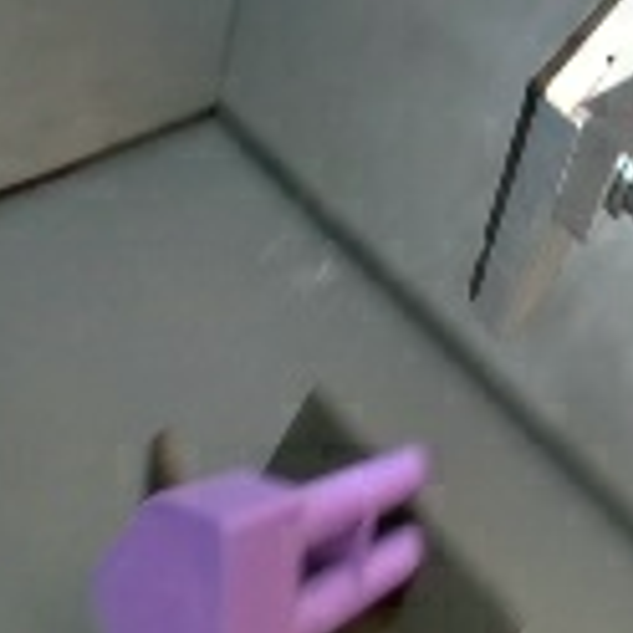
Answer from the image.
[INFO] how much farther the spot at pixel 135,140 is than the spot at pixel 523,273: 39.9 centimetres
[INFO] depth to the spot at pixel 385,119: 51.9 centimetres
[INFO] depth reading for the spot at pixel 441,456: 43.2 centimetres
